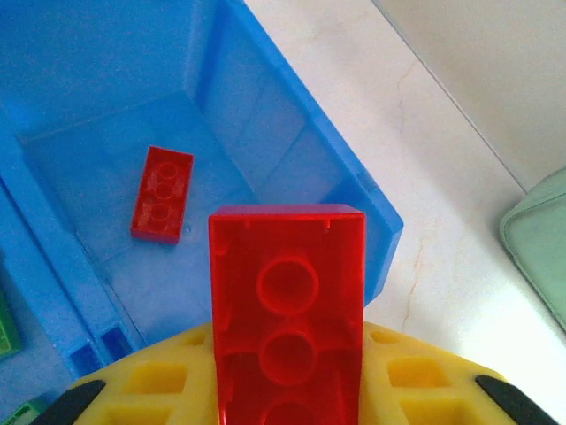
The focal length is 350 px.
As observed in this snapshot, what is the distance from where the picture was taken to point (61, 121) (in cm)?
24.1

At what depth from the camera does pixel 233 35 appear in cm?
21.5

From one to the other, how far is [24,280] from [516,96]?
0.555 metres

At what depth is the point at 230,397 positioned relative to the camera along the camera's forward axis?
0.061m

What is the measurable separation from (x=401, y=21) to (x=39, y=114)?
0.505 m

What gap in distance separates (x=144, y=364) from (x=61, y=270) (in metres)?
0.080

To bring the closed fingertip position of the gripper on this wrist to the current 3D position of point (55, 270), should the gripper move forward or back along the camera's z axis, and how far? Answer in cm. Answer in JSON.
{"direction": "forward", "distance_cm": 3.3}

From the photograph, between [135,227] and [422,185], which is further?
[422,185]

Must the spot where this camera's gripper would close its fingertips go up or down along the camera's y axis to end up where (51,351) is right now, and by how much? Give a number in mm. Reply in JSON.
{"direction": "down", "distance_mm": 47}

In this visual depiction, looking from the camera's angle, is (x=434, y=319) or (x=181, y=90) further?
(x=434, y=319)

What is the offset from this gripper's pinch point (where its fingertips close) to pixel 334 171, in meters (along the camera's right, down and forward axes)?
(0.028, -0.058, 0.109)

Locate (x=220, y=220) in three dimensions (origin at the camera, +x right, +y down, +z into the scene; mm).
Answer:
(-12, 2, 68)

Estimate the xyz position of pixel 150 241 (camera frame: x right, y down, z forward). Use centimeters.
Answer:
(-9.4, 2.1, 24.5)

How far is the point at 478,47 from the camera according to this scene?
18.34 inches

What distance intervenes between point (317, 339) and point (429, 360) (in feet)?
0.073

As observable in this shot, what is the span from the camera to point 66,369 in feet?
0.665

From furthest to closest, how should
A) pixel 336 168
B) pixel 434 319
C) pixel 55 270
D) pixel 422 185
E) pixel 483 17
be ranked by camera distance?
pixel 483 17 → pixel 422 185 → pixel 434 319 → pixel 336 168 → pixel 55 270

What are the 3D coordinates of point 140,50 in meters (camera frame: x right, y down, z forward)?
(-0.096, -0.107, 0.230)

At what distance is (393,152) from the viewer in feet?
1.197

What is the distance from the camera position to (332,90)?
1.196ft

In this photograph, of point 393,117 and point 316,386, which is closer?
point 316,386

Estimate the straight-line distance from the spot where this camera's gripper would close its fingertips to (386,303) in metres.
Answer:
0.229

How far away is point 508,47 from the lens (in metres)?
0.441

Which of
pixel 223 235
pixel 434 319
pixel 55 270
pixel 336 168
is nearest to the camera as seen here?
pixel 223 235

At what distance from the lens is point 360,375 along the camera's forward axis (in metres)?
0.064

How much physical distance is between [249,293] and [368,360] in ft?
0.090

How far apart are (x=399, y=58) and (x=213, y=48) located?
10.89 inches
